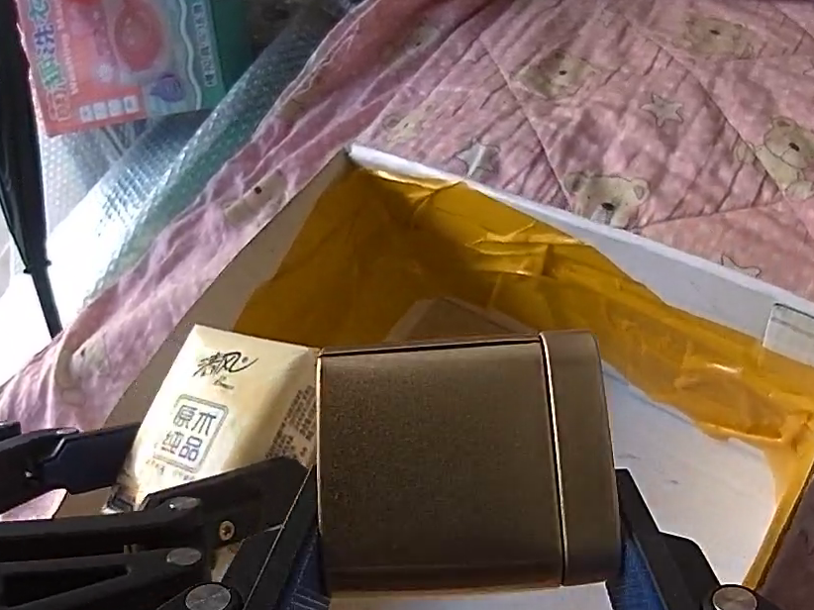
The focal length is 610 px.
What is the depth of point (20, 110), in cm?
44.9
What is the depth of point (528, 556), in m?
0.094
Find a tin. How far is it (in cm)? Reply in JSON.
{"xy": [463, 461], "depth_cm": 10.0}
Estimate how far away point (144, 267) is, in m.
0.463
